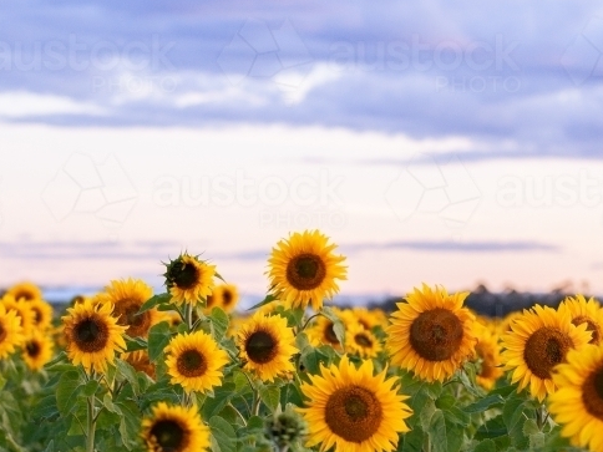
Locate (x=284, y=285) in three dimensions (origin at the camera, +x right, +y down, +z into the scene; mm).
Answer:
(-118, 422, 9309)

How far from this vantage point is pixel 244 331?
28.6 ft

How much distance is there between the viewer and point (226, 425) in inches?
308

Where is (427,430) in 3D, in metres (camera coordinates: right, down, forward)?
(0.78, 1.26, 8.10)

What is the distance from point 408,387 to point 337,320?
2.11 feet

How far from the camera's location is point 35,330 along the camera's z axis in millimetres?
14901

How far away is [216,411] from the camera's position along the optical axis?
8.36m

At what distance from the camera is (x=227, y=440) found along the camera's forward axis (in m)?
7.66

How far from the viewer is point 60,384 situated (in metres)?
8.67

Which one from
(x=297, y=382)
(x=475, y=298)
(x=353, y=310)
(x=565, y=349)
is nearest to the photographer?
(x=565, y=349)

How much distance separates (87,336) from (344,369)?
2418 mm

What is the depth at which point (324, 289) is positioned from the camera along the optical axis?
30.7 ft

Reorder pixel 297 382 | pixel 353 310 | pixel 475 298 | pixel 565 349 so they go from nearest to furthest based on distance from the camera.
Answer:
pixel 565 349
pixel 297 382
pixel 353 310
pixel 475 298

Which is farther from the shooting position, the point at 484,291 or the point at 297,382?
the point at 484,291

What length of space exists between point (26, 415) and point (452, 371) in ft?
18.9

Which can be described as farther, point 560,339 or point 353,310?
point 353,310

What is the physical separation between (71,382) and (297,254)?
1.82m

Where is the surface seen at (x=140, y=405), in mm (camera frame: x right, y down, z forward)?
(-1074, 1197, 8837)

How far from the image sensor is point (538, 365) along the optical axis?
7380 mm

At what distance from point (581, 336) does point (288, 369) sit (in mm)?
2066

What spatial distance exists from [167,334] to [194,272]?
576mm

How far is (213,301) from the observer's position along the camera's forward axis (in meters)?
11.9

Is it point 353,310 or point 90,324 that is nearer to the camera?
point 90,324
